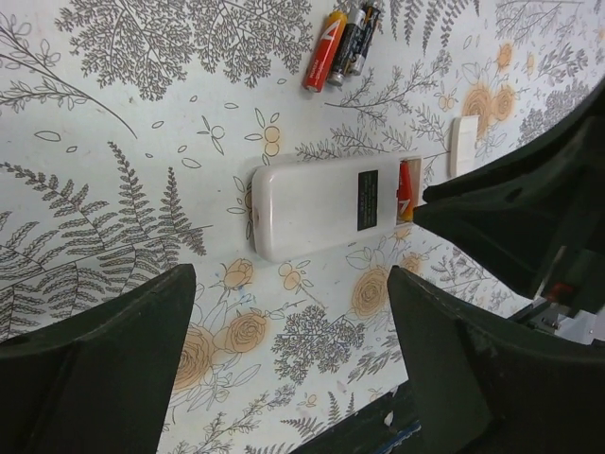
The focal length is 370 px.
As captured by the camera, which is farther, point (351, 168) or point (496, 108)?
point (496, 108)

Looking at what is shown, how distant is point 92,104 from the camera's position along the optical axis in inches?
6.04

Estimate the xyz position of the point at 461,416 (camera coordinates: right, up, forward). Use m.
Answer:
(0.039, -0.043, 0.085)

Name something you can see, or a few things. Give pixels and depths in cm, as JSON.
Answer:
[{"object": "table", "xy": [143, 142], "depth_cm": 16.8}]

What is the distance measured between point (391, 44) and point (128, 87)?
165 millimetres

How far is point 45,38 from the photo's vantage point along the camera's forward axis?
0.460 feet

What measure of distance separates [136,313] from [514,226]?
0.169 m

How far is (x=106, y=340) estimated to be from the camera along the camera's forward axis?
8.2 cm

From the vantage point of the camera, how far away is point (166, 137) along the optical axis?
0.570ft

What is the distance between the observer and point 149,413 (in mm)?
106

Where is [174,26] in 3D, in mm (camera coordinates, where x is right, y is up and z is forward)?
(-54, 91, 164)

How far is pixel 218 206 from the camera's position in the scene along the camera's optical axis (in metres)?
0.197

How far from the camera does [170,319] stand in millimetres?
122

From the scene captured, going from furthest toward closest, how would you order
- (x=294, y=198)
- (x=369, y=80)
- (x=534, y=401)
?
(x=369, y=80) > (x=294, y=198) > (x=534, y=401)

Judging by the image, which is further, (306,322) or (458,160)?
(458,160)

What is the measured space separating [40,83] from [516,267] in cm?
23.5

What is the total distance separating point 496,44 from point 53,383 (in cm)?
35.9

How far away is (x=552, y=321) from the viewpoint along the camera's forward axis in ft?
1.670
